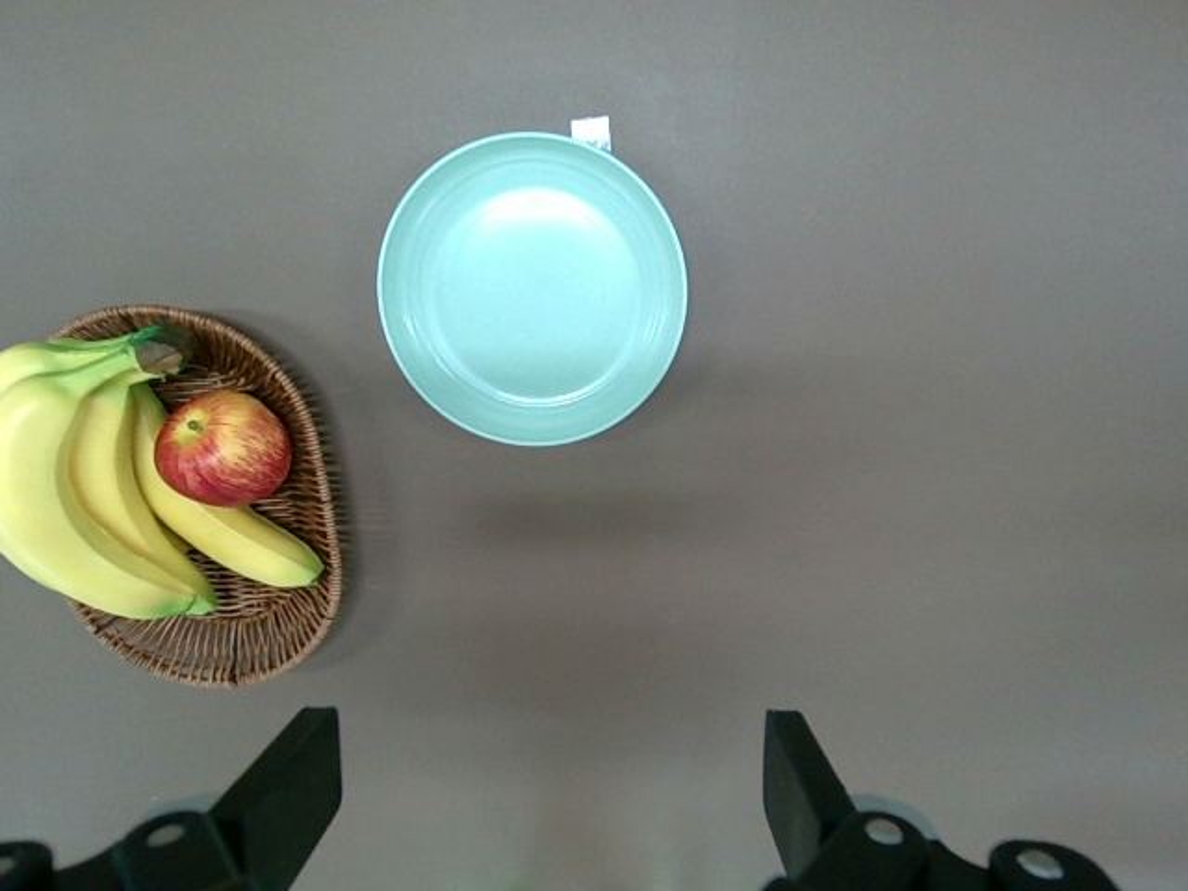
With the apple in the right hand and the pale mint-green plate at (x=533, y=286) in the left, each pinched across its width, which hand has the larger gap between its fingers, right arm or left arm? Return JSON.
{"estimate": "left arm"}

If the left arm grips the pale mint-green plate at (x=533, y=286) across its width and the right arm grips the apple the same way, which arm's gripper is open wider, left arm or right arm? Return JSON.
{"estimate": "left arm"}

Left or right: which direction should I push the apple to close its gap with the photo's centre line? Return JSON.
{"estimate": "right"}

